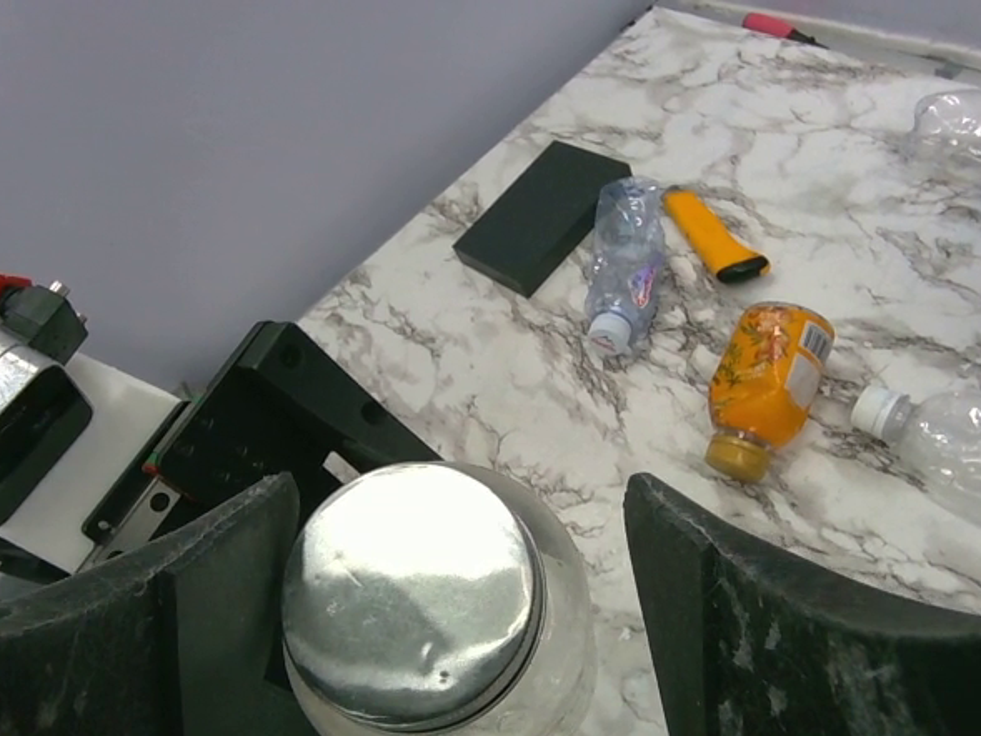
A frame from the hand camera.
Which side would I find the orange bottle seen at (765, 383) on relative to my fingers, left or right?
right
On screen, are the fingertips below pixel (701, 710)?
no
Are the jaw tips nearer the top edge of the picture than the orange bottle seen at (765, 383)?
no
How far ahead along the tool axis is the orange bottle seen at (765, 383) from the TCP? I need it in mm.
about 201 mm
